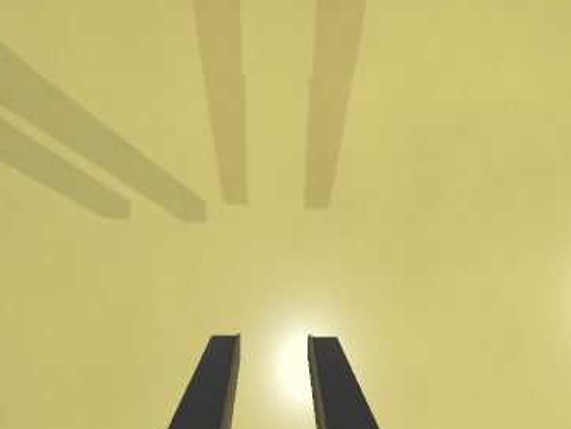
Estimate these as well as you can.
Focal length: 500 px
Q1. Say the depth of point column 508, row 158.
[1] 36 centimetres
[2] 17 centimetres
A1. 2

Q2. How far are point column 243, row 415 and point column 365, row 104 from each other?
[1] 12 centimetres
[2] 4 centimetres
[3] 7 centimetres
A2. 1

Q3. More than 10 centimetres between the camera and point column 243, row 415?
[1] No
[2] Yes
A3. 2

